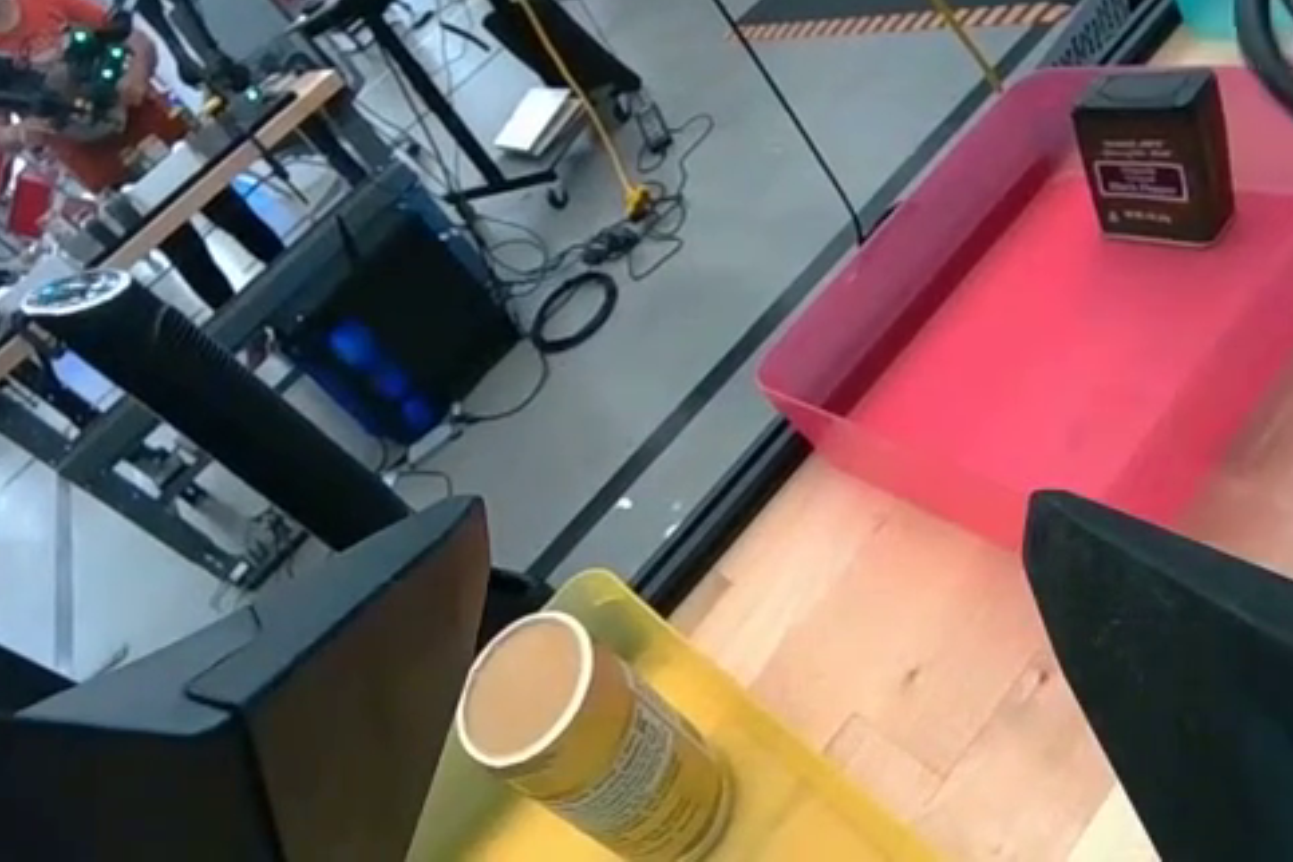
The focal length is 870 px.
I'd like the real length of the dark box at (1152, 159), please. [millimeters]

Maybe 86 mm.

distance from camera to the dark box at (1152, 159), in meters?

Close to 0.411 m.

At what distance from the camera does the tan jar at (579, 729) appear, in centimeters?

The camera is 28.5 cm from the tan jar at (579, 729).

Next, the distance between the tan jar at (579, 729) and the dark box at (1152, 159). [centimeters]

36.4 cm or so.

